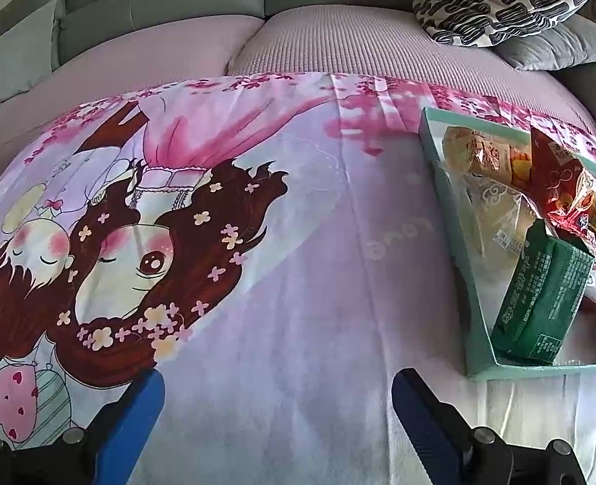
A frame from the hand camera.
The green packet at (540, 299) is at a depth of 0.123 metres.
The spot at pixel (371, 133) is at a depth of 0.272 metres.
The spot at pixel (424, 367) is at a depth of 0.150 metres.
